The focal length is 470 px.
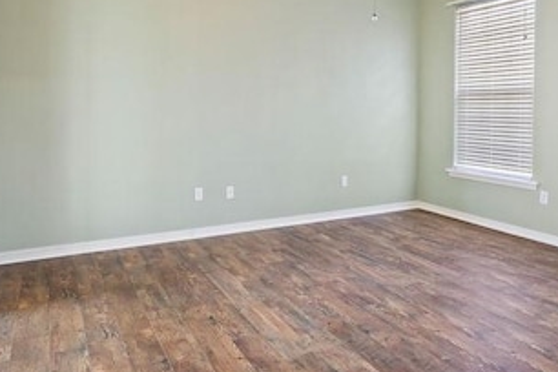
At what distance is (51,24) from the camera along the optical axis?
137 inches

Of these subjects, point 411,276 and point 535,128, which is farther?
point 535,128

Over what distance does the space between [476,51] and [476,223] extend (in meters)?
1.74

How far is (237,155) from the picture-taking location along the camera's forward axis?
14.3ft

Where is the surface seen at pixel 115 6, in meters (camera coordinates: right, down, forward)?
(-1.33, -1.47, 3.66)

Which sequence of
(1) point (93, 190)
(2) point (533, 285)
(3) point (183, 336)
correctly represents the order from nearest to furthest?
(3) point (183, 336), (2) point (533, 285), (1) point (93, 190)

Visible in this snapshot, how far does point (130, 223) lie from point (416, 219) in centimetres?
283

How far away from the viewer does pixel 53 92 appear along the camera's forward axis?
11.7ft

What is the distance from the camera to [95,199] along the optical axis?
3846mm

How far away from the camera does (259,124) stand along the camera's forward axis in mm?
4424

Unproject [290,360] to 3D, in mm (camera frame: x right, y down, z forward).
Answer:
(61, 800, 2359)

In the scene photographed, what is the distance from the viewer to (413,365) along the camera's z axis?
2.31 metres

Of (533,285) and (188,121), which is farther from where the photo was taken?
(188,121)

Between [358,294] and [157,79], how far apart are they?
2.36 m

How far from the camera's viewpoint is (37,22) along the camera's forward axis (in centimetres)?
344

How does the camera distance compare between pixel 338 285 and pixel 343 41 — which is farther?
pixel 343 41

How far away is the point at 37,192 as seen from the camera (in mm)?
3642

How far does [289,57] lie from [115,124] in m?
1.74

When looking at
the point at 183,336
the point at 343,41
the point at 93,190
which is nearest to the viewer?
the point at 183,336

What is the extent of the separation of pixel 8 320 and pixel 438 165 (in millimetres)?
4173

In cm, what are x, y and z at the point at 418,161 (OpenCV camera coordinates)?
(163, -32, 541)

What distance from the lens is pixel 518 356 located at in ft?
7.79

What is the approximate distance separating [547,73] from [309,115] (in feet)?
7.23
